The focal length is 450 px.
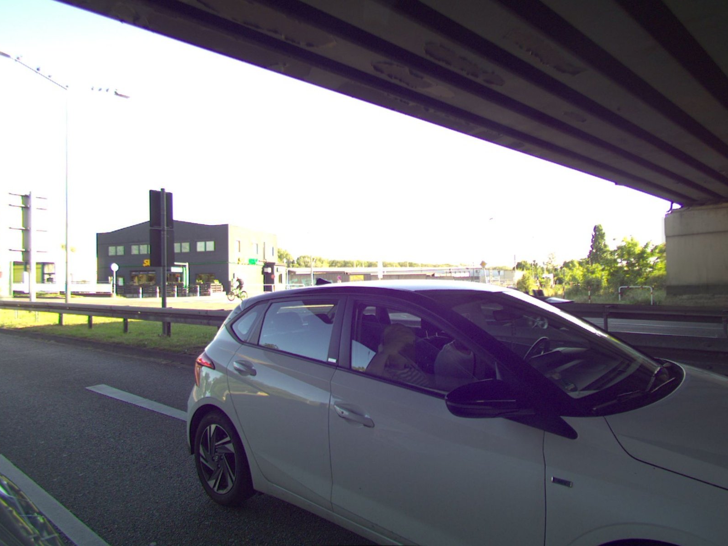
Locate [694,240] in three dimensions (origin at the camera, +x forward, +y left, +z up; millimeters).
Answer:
(20539, -15168, 1441)

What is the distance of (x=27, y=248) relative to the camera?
21.3 meters

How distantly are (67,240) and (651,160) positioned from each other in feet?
72.6

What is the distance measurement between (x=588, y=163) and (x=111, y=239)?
52.9 metres

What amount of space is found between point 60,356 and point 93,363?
4.78ft

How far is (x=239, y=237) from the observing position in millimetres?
50040

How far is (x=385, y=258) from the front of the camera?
24174mm

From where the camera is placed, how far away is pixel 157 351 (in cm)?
877

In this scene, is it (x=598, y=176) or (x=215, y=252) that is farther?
(x=215, y=252)

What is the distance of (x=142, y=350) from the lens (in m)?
9.12

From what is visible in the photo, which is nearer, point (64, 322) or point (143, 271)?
point (64, 322)

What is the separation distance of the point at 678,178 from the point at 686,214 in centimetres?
426

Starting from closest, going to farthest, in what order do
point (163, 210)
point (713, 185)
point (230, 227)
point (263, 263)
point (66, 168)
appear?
1. point (163, 210)
2. point (713, 185)
3. point (66, 168)
4. point (230, 227)
5. point (263, 263)

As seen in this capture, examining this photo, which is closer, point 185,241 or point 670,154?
point 670,154

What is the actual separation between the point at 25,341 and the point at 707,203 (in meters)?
26.7

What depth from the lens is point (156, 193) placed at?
1109 centimetres

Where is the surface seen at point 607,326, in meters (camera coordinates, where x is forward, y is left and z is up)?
(2.63, -1.43, -0.30)

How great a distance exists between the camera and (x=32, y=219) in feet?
69.6

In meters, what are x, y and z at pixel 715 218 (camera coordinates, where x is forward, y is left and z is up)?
(20.04, -15.77, 2.38)

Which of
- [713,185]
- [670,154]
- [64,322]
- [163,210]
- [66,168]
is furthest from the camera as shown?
[66,168]

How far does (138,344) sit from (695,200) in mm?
23825

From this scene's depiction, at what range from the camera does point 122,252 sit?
172 ft

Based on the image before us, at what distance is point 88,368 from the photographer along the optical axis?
25.8 feet
